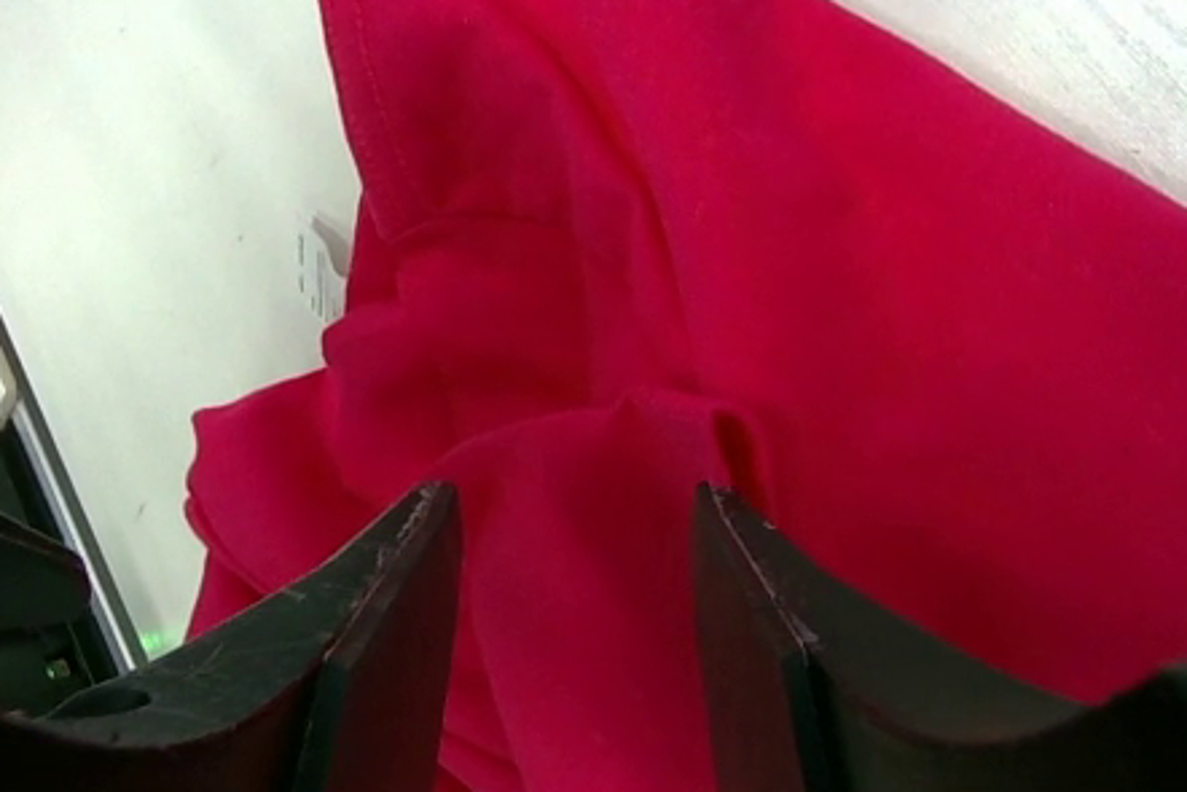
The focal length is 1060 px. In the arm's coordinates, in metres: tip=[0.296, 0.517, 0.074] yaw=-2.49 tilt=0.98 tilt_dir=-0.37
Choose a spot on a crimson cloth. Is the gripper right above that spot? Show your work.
Crimson cloth: pixel (691, 229)
Spot straight below the gripper: (684, 469)
Gap right in the image ≈ -0.002 m
Gap up in the image ≈ 0.039 m
Image right, in the arm's axes = (cos(yaw), sin(yaw)) = (cos(-2.49), sin(-2.49)) = (-0.795, -0.606)
Image up, in the arm's axes = (-sin(yaw), cos(yaw)) = (0.606, -0.795)
Move = gap right * image right + gap up * image up = -0.002 * (-0.795, -0.606) + 0.039 * (0.606, -0.795) = (0.025, -0.030) m
Goal = tip + move = (0.296, 0.517) + (0.025, -0.030) = (0.321, 0.487) m
Distance to move = sqrt(0.025^2 + (-0.030)^2) = 0.039 m
Lined up (within 0.02 m)? 0.039 >= 0.02, so no
